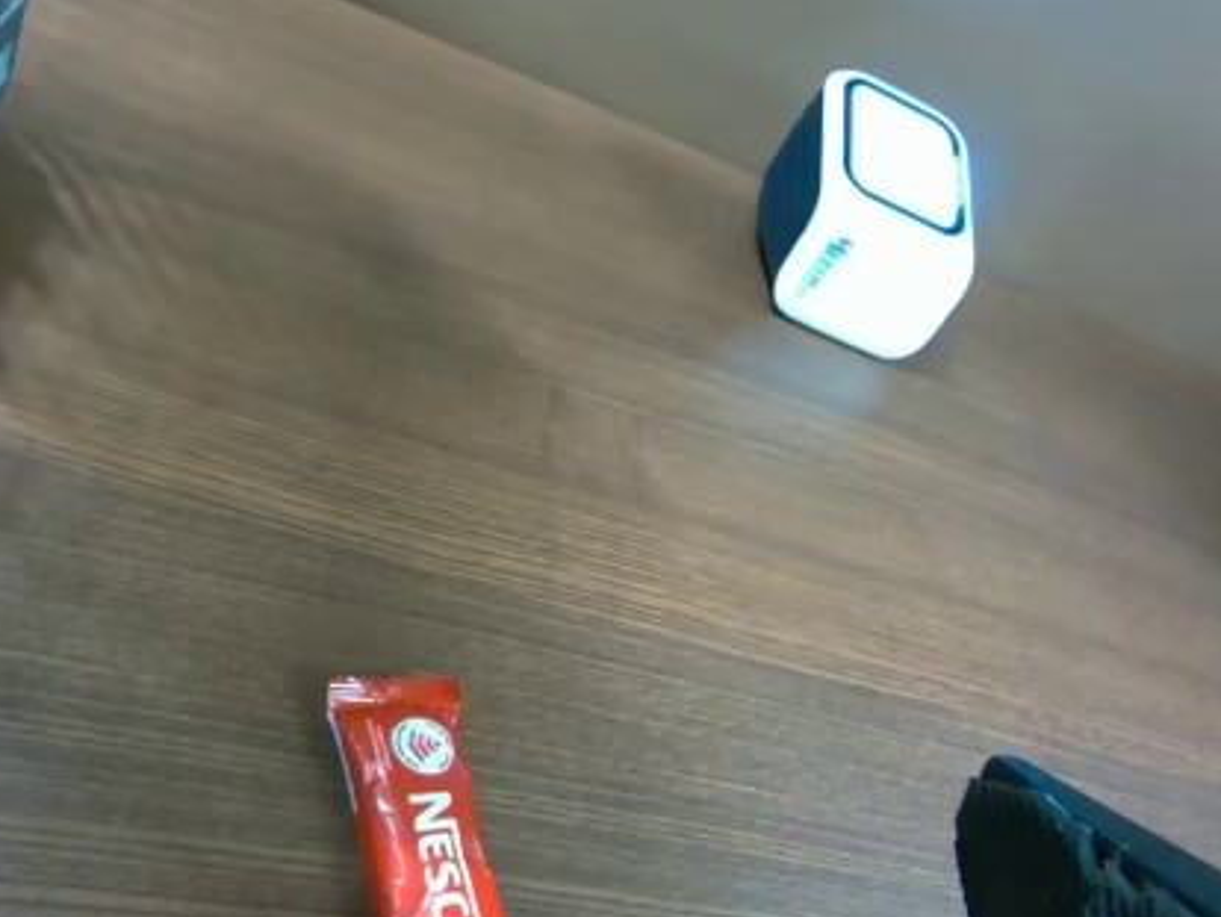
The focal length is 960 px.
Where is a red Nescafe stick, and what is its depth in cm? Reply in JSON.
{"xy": [426, 847], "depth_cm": 20.2}
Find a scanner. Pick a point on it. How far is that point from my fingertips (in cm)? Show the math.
Where the fingertips would meet: at (464, 815), depth ≈ 9.5 cm
Scanner: at (871, 210), depth ≈ 44.1 cm
Forward = object depth - fingertip depth = 44.1 - 9.5 = 34.6 cm
Right of the fingertips ≈ 18.5 cm
Down from the fingertips ≈ -15.7 cm
Total distance = √(forward² + right² + down²) = √(34.6² + 18.5² + (-15.7)²) = 42.3 cm
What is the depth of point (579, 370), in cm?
37.0
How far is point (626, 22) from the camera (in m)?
0.538
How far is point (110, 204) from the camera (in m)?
0.323
